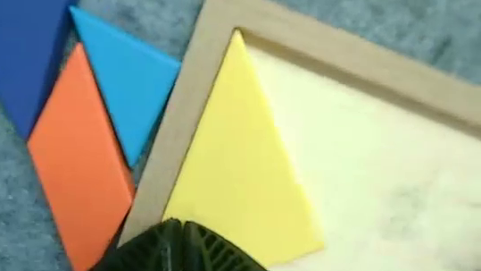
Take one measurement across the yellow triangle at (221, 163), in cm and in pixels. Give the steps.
Actual span ≈ 3.1 cm
Opposite edges: (176, 182), (281, 139)
Span in the image = √((281 - 176)² + (182 - 139)²) = 113 px
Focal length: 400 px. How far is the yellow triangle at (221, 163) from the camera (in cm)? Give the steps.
Distance from the camera = focal length × actual span / span in the image = 400 × 3.1 / 113 = 11.0 cm
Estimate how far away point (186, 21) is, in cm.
10.9
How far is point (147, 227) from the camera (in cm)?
11.4
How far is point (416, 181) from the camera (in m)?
0.115
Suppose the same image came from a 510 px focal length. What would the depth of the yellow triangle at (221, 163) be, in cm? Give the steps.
Distance from the camera = focal length × actual span / span in the image = 510 × 3.1 / 113 = 14.0 cm
